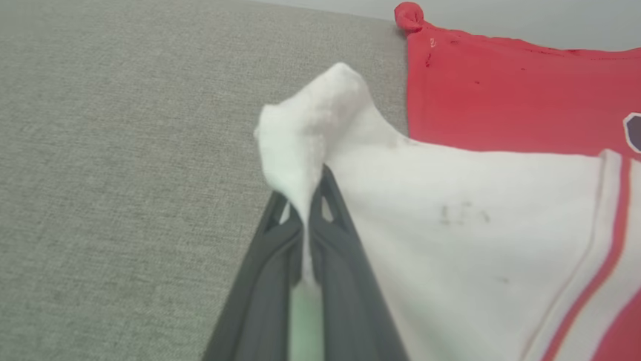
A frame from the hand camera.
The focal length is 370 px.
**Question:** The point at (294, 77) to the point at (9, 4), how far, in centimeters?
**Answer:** 27.9

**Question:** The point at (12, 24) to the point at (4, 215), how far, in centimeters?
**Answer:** 21.1

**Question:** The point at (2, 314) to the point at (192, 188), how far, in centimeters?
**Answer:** 8.3

